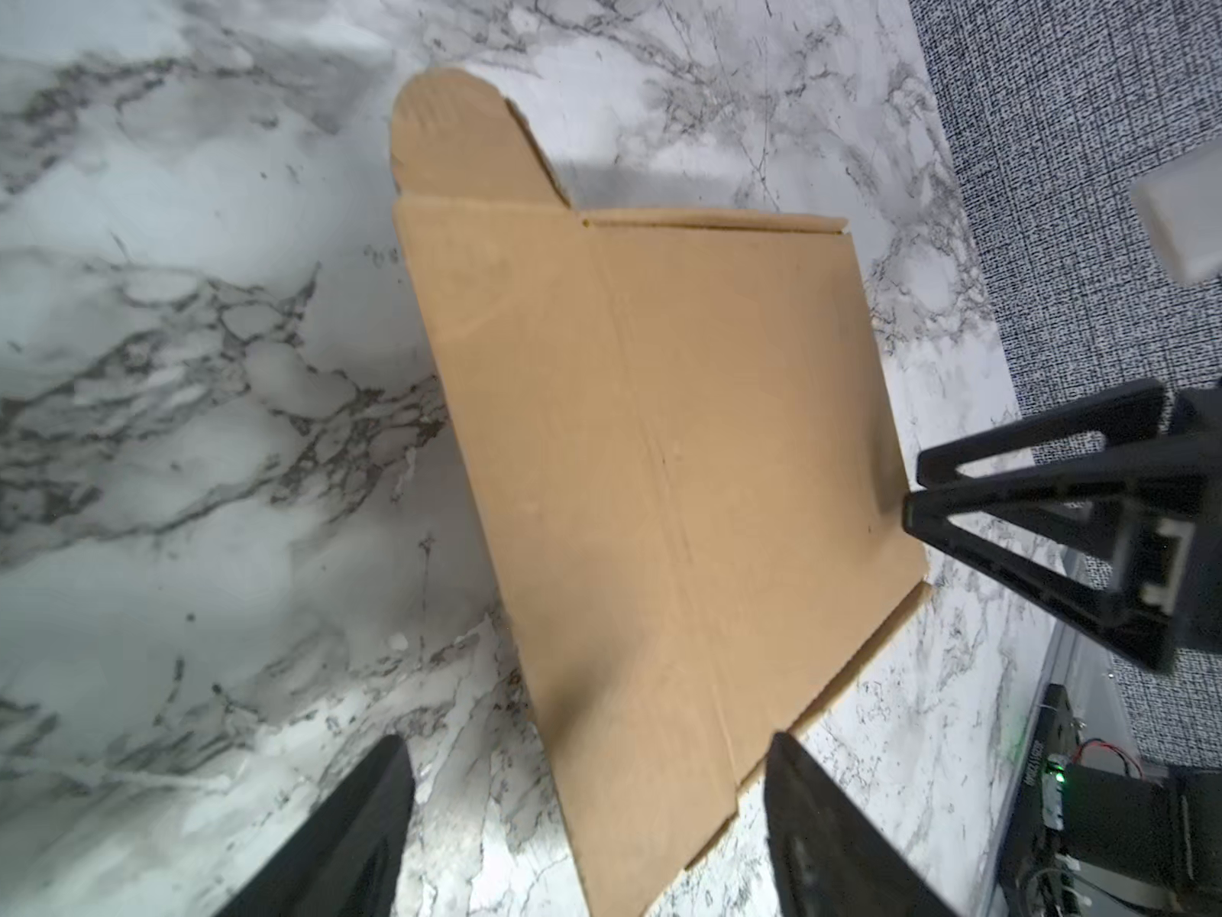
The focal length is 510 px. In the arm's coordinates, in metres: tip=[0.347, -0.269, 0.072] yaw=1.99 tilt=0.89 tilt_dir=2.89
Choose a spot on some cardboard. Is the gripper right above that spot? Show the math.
Cardboard: pixel (657, 351)
Spot straight below the gripper: (559, 747)
Error right in the picture ≈ 0.029 m
Error up in the picture ≈ 0.083 m
Picture right, in the arm's axes = (cos(yaw), sin(yaw)) = (cos(1.99), sin(1.99)) = (-0.407, 0.913)
Picture up, in the arm's axes = (-sin(yaw), cos(yaw)) = (-0.913, -0.407)
Move = error right · picture right + error up · picture up = 0.029 · (-0.407, 0.913) + 0.083 · (-0.913, -0.407) = (-0.088, -0.007) m
Goal = tip + move = (0.347, -0.269) + (-0.088, -0.007) = (0.259, -0.276) m
Distance to move = √((-0.088)² + (-0.007)²) = 0.088 m
Lined up (within 0.02 m)? 0.088 ≥ 0.02, so no
